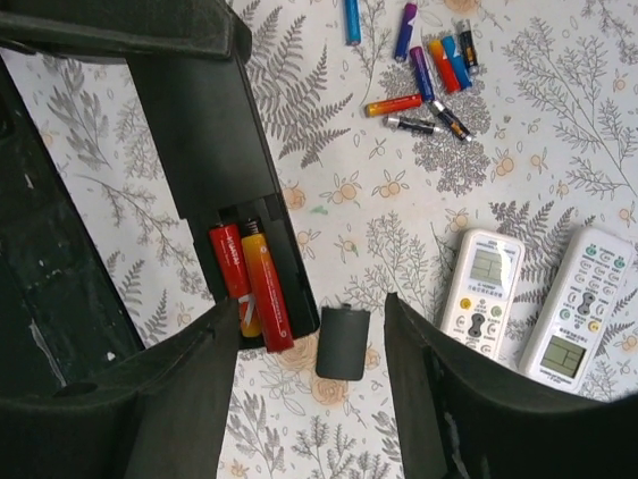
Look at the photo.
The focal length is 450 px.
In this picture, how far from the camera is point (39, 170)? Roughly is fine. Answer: The depth is 0.34 m.
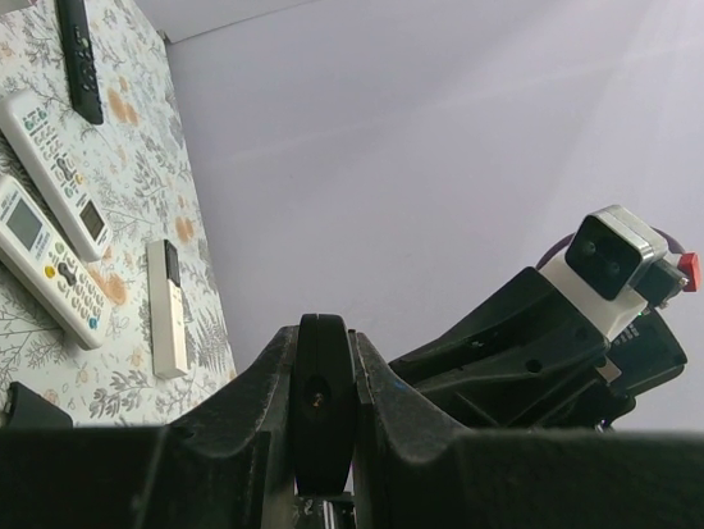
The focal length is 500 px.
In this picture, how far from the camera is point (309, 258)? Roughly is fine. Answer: The depth is 0.83 m.
